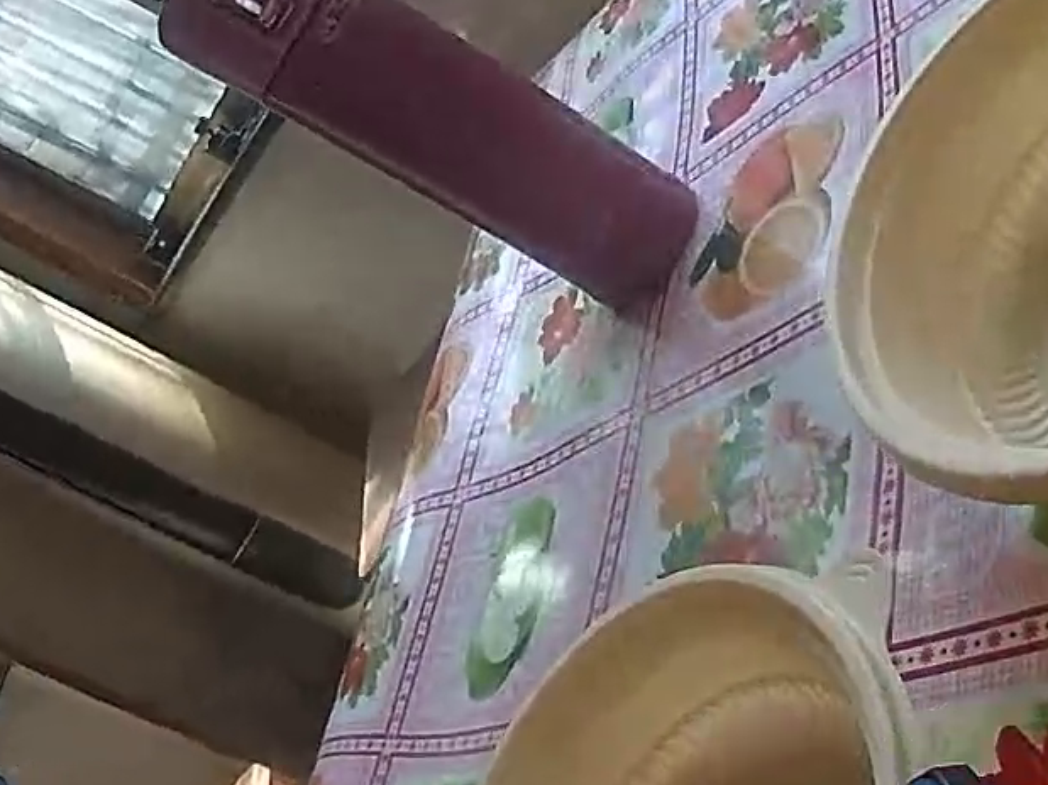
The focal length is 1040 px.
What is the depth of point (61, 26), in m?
1.74
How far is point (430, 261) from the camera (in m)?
1.81
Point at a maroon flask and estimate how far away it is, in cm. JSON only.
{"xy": [259, 9], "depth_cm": 34.7}
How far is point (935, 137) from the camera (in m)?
0.23
